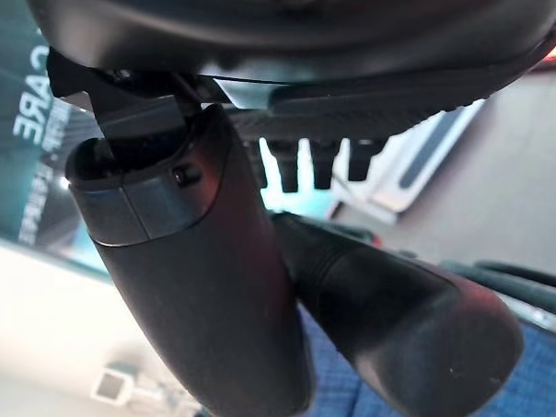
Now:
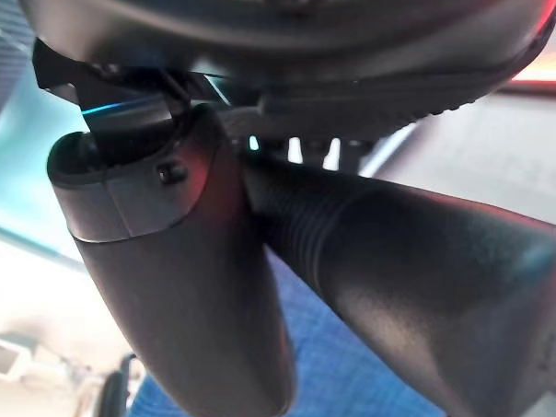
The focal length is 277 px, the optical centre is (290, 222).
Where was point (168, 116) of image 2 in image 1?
moved
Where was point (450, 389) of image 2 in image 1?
on the gripper
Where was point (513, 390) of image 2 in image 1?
on the gripper
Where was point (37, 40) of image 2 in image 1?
on the gripper
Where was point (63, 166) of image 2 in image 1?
on the gripper
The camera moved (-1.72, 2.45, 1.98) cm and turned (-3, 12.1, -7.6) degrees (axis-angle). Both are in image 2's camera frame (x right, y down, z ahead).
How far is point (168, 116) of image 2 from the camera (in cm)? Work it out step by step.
Match in image 1: it moved, so can't triangulate
Depth by eye: about 5.4 cm
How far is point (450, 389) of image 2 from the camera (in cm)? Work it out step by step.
Match in image 1: it moves with the camera, so can't triangulate
Depth by eye: about 4.0 cm
